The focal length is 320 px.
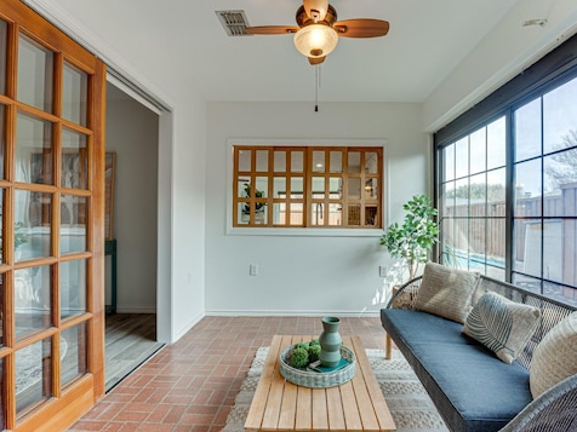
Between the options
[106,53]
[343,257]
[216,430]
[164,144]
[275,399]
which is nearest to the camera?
[275,399]

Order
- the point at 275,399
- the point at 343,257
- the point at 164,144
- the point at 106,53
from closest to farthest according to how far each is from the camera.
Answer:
the point at 275,399 < the point at 106,53 < the point at 164,144 < the point at 343,257

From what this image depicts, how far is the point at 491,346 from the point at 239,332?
8.01 ft

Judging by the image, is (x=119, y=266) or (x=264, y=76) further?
(x=119, y=266)

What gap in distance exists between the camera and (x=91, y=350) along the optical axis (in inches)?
85.2

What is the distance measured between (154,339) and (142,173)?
2033 mm

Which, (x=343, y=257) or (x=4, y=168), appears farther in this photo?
(x=343, y=257)

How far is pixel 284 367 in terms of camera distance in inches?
65.2

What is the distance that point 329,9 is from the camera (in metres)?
1.98

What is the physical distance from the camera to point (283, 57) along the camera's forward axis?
2898 mm

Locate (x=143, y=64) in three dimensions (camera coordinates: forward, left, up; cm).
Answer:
(266, 115, 122)

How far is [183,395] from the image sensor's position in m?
2.28

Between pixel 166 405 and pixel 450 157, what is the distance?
3.59 meters

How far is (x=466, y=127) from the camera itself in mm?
3084

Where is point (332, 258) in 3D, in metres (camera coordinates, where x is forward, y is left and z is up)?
(3.93, -0.58, -0.53)

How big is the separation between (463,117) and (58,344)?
12.4ft

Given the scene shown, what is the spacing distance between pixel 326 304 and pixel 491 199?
7.26 feet

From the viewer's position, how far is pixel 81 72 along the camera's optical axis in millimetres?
2120

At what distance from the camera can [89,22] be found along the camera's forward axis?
207cm

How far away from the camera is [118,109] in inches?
164

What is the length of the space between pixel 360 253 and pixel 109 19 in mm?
3237

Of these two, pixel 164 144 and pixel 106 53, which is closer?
pixel 106 53

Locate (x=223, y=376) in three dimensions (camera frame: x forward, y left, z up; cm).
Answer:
(250, 48, -125)
